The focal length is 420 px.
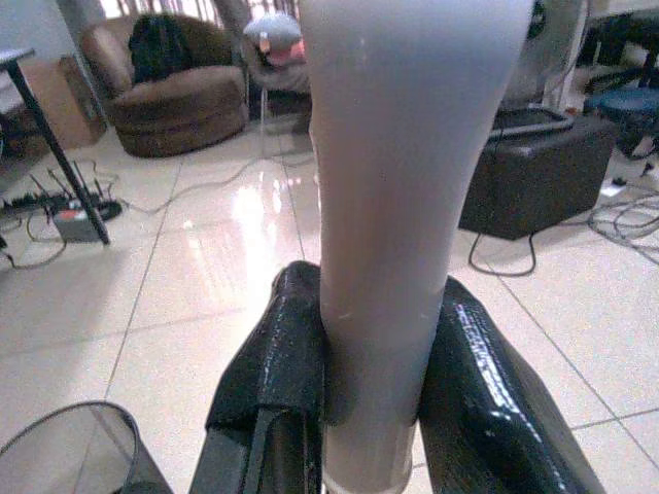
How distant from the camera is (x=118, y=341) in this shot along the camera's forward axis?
1071 millimetres

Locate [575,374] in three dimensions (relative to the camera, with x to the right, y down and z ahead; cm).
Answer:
(49.8, 26.3, 86.3)

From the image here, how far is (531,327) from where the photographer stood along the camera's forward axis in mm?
965

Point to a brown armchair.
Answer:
(170, 86)

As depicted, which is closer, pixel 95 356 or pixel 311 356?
pixel 311 356

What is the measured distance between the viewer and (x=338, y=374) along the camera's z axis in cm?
7.2

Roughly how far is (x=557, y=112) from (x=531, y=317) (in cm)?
63.9

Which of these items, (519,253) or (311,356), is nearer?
(311,356)

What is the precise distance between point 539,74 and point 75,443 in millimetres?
1310

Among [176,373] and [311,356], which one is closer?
[311,356]

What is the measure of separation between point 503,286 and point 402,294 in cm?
111.4

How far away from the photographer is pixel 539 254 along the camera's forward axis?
117.5 cm

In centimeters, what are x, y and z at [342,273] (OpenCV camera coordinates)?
(0.1, 0.4, 6.2)

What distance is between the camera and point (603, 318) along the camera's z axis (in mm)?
968

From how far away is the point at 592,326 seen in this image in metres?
0.952

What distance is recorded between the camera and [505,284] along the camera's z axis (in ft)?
3.579

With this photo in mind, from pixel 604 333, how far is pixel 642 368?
97 millimetres

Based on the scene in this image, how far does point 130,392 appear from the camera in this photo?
0.935 meters
